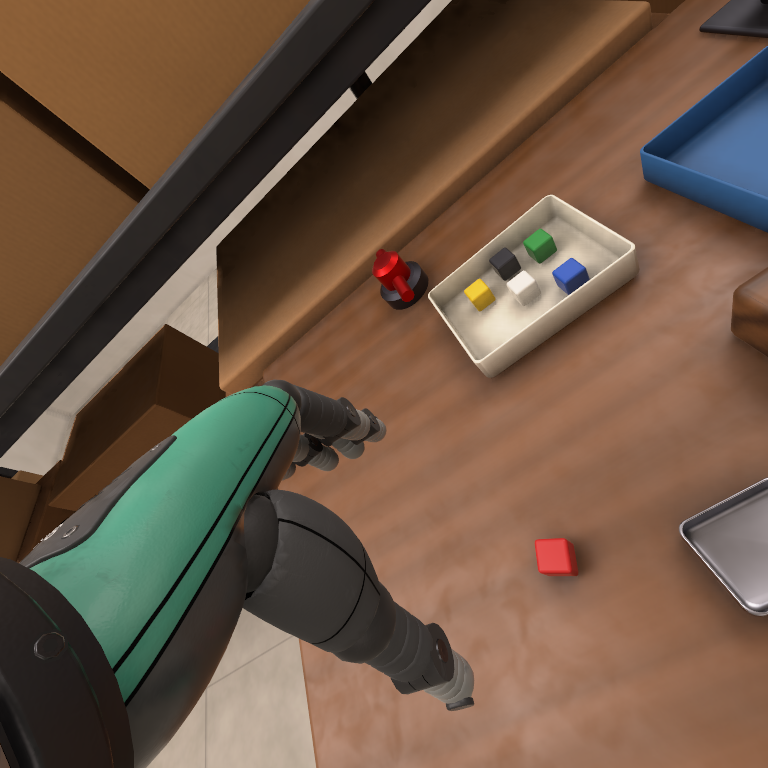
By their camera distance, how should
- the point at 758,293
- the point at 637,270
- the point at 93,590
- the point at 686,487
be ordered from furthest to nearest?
the point at 637,270 → the point at 686,487 → the point at 758,293 → the point at 93,590

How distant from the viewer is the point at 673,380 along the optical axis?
32.8 centimetres

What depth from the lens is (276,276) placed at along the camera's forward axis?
80.0 cm

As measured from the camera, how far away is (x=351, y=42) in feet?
1.599

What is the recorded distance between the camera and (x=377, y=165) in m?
0.757

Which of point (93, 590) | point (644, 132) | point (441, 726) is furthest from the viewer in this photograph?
point (644, 132)

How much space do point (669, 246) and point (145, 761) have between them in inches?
19.16

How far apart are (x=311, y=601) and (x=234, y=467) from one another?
1.44 inches

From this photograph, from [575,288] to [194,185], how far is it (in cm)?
48.6

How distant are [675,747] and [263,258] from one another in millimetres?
931

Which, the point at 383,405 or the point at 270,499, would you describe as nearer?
the point at 270,499

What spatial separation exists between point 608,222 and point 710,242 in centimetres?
10.2

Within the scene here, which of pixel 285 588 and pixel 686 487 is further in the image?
pixel 686 487

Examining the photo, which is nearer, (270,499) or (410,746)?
(270,499)

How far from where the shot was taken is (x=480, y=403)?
0.426 m

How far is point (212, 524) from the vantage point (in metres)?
0.080

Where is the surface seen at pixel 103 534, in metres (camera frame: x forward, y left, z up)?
(0.073, 0.052, -0.028)

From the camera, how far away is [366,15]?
0.474 m

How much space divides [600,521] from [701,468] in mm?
81

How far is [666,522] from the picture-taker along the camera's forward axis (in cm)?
28.9

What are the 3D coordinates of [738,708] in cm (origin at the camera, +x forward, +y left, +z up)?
(23.2, -20.9, -19.1)

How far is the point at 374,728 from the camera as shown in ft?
1.125

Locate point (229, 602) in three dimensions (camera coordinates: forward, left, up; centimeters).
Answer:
(7.6, 3.0, -4.2)
